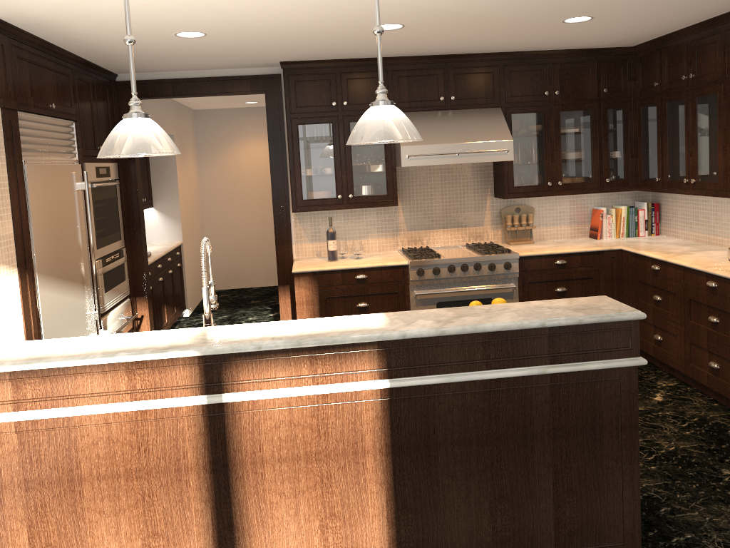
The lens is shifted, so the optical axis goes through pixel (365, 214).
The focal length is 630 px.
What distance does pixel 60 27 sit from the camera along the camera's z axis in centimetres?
358

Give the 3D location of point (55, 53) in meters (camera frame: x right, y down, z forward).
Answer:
(-2.01, -1.05, 4.09)

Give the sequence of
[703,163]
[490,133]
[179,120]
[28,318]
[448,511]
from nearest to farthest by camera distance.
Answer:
[448,511] → [28,318] → [703,163] → [490,133] → [179,120]

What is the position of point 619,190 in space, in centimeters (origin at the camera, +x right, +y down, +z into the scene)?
(225, -21, 556)

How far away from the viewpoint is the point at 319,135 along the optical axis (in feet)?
17.3

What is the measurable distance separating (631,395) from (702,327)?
2.15 m

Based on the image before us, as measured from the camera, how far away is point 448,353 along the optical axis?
2.42 metres

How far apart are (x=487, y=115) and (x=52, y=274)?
351cm

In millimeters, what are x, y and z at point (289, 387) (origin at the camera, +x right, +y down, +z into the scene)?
(-282, 649, 2359)

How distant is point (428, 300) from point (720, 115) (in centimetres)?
251

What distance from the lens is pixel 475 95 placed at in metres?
5.38

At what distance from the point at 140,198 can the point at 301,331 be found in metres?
3.57

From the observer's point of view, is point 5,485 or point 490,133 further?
point 490,133

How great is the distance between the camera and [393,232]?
18.7 feet

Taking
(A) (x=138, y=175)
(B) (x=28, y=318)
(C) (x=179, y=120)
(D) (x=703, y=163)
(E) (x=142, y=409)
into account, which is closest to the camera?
(E) (x=142, y=409)

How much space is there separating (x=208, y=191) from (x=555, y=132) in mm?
5269

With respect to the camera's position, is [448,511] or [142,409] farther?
[448,511]

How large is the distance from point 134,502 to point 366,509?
0.87 m

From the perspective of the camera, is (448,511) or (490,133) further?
(490,133)

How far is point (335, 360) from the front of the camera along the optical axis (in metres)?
2.38

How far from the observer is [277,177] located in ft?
18.3

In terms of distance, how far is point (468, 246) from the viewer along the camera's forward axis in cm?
568

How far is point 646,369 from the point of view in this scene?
193 inches
